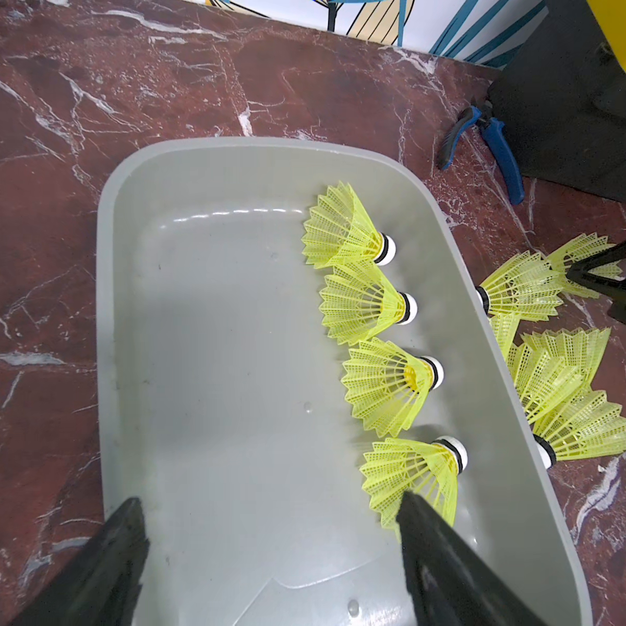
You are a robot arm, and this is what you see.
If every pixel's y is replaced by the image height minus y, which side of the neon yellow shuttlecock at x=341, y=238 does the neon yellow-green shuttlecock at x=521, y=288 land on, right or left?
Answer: right
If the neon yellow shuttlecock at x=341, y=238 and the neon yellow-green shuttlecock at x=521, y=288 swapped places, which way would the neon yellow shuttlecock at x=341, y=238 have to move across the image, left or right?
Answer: right
